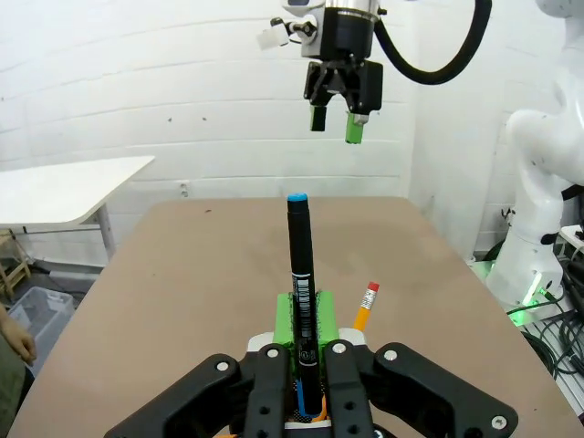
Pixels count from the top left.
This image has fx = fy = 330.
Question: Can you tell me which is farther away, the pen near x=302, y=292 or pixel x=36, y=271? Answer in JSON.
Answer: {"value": "pixel x=36, y=271"}

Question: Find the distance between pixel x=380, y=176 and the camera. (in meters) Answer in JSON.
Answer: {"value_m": 1.59}

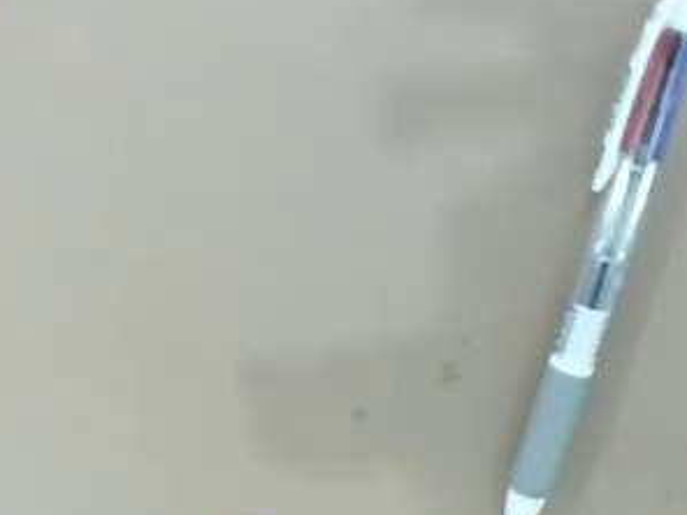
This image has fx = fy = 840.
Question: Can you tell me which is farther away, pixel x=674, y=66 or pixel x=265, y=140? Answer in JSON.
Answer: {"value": "pixel x=265, y=140"}

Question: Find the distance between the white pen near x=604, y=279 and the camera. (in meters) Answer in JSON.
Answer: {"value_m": 0.19}

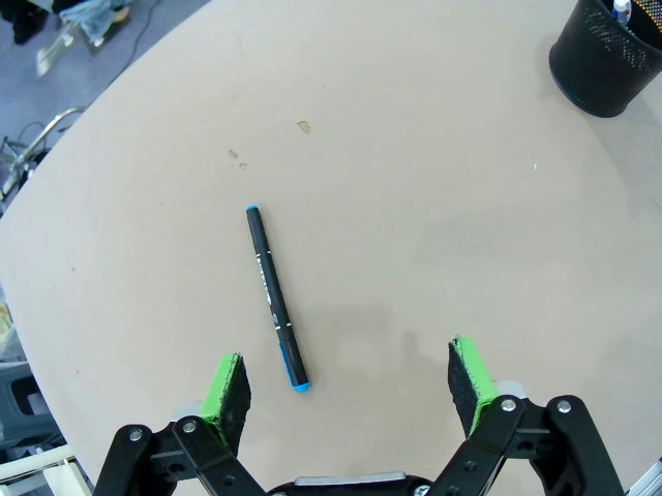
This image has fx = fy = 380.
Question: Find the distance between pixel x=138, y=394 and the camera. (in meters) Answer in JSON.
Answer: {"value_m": 0.26}

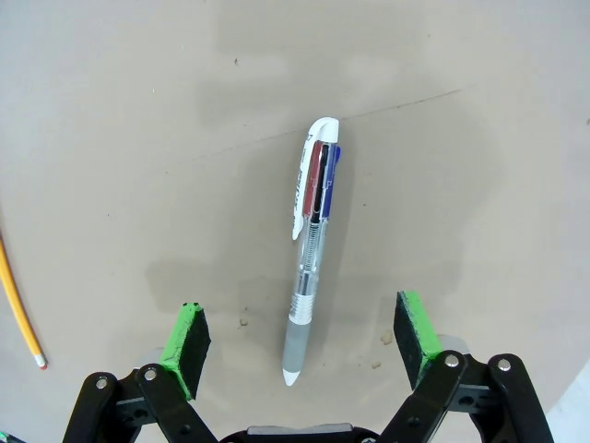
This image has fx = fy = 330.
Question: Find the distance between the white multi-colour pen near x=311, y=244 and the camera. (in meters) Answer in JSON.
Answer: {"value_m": 0.14}

